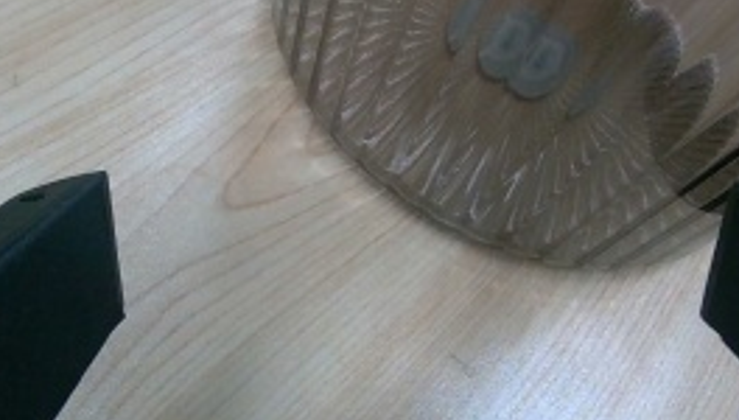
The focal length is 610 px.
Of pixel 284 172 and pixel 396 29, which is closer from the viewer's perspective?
pixel 396 29

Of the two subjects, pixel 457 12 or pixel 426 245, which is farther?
pixel 426 245

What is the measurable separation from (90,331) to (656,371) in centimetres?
13.5

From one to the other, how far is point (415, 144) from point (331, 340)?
0.050m

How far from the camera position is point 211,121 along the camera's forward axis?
0.160 metres

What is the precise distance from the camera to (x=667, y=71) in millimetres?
109

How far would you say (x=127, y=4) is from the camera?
17.3cm

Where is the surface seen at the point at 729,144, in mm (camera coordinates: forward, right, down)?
(117, 69, -13)

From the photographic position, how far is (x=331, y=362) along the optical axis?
0.446 ft

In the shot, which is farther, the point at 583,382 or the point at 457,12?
the point at 583,382

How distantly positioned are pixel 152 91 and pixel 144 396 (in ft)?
0.262

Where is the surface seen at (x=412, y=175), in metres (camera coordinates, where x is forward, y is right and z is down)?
(0.154, 0.011, -0.009)

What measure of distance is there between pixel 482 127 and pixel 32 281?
0.094 meters

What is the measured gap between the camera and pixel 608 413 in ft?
0.486

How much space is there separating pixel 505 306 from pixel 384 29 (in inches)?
2.94

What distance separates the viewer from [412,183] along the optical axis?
0.156 metres

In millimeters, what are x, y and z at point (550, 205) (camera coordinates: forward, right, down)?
(145, 43, -1)

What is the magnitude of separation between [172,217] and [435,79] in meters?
0.069

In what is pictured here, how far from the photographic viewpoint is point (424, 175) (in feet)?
0.500

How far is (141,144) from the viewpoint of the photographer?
0.151m

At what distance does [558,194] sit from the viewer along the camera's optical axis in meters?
0.141
